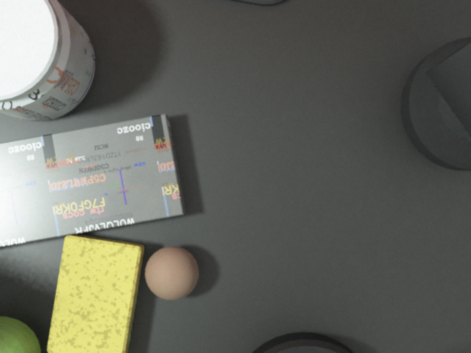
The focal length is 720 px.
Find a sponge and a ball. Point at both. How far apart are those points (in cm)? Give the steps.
Sponge: pixel (96, 295), depth ≈ 52.6 cm
Ball: pixel (171, 273), depth ≈ 51.5 cm
Offset across the image ≈ 5.9 cm
Depth offset = 52.6 - 51.5 = 1.1 cm
Straight-line distance = √(offset across the image² + depth offset²) = √(5.9² + 1.1²) = 6.0 cm
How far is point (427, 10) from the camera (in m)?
0.559
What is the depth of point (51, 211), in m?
0.530
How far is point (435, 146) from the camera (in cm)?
52.2
